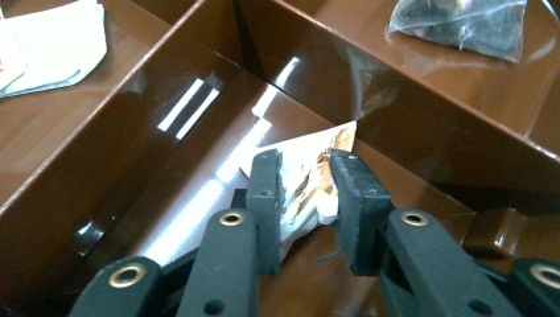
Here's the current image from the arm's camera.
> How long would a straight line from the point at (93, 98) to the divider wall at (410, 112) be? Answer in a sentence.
The 3D distance between the point at (93, 98) and the divider wall at (410, 112) comes to 13.0 centimeters.
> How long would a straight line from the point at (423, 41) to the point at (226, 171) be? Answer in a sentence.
The 3D distance between the point at (423, 41) and the point at (226, 171) comes to 11.1 centimeters.
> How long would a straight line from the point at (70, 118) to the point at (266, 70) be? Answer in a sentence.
The 3D distance between the point at (70, 118) and the point at (266, 70) comes to 8.7 centimeters.
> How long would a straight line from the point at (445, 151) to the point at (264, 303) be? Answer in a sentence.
The 3D distance between the point at (445, 151) and the point at (264, 303) comes to 8.3 centimeters.
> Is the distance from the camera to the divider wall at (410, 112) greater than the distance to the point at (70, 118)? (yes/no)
No
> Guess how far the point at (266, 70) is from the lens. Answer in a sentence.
Seen from the camera, the point at (266, 70) lies at a depth of 12.1 centimeters.
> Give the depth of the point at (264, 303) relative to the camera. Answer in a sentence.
From where the picture was taken, the point at (264, 303) is about 10.5 centimeters away.
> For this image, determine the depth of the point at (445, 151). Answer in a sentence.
The photo places the point at (445, 151) at a depth of 9.5 centimeters.
